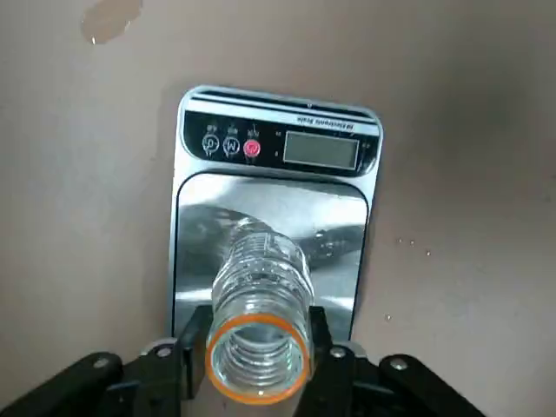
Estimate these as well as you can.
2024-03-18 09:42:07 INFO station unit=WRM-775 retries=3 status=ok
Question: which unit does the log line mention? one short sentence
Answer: the unit in the log line is WRM-775.

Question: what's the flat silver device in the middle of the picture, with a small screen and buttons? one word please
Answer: scale

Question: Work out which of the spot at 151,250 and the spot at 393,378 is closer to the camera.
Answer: The spot at 393,378.

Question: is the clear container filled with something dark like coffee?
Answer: no, it looks empty

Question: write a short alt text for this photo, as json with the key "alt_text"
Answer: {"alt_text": "a robot gripper holding a clear, orange-rimmed container over a silver digital scale on a wet metallic-looking surface"}

